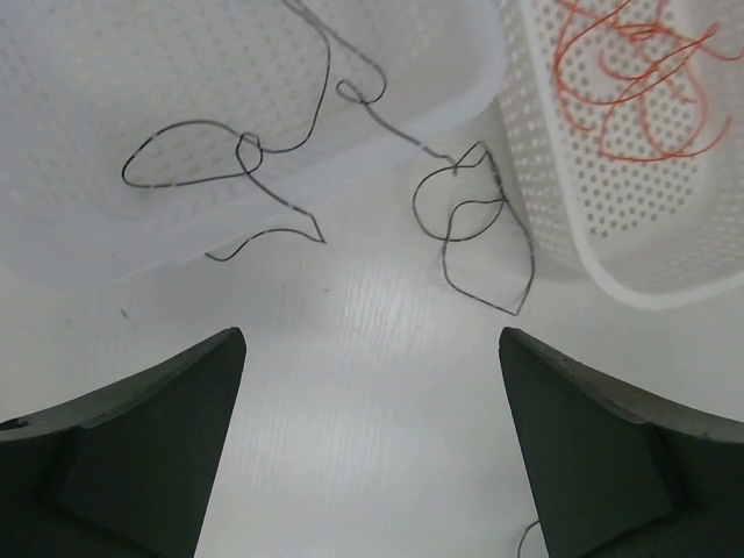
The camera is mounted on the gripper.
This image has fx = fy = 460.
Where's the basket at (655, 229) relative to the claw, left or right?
right
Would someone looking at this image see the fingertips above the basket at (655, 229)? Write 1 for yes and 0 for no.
0
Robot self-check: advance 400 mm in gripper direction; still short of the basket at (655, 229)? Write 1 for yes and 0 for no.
0
